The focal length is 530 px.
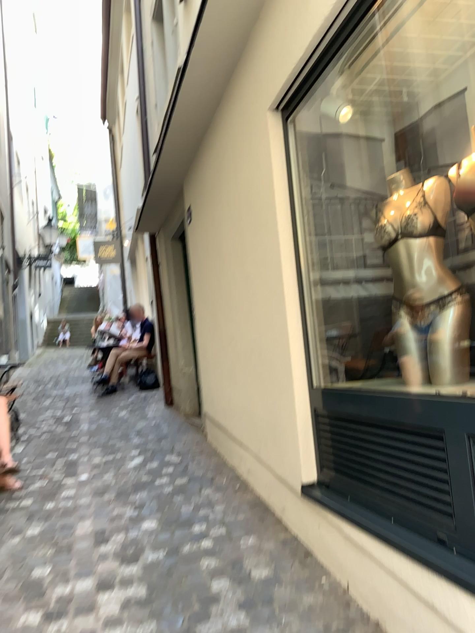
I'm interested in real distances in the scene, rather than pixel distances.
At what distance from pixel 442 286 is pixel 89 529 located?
2361mm

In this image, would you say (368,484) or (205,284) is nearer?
(368,484)

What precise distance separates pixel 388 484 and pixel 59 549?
187cm

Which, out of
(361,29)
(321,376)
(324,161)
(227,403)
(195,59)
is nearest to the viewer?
(361,29)

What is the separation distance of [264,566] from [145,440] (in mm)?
2699

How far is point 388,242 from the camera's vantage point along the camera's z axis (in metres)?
2.28

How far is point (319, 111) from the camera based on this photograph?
8.53ft

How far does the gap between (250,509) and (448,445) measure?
1847mm

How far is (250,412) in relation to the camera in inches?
133

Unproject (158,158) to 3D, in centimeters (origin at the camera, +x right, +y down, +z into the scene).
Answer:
(-67, -131, 442)

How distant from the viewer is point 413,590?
167 cm

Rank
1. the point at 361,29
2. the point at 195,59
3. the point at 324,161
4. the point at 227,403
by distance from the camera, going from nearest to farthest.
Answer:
the point at 361,29, the point at 324,161, the point at 195,59, the point at 227,403

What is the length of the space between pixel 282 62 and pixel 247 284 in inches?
49.7

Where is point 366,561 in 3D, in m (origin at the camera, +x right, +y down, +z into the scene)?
(0.47, 0.92, 1.97)

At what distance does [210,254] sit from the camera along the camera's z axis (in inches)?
161

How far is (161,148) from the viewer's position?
430cm

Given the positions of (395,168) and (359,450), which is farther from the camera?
(395,168)

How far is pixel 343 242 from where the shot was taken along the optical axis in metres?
2.81

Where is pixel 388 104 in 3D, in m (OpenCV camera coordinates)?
(0.76, -1.07, 2.69)

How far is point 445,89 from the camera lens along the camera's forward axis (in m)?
2.51

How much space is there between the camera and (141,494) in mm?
3592

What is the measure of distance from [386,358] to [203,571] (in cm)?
141

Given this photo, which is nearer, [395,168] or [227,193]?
[395,168]
